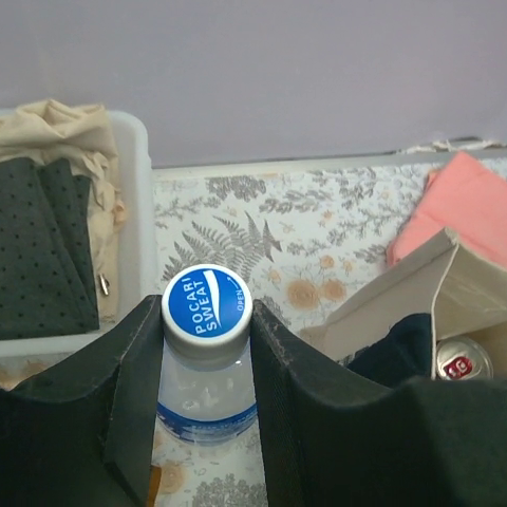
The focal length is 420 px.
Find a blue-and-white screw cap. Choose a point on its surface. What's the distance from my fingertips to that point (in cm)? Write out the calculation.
Where the fingertips would meet: pixel (204, 307), depth: about 14.9 cm
Blue-and-white screw cap: pixel (208, 305), depth: about 12.5 cm
Forward = object depth - fingertip depth = 12.5 - 14.9 = -2.4 cm
Right of the fingertips: about 0.1 cm
Down from the fingertips: about -0.3 cm
Straight-line distance = sqrt(forward^2 + right^2 + down^2) = sqrt((-2.4)^2 + 0.1^2 + (-0.3)^2) = 2.4 cm
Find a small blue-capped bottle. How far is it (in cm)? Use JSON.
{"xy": [206, 396], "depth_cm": 14.3}
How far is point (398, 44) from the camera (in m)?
0.456
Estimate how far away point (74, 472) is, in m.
0.061
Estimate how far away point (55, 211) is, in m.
0.448
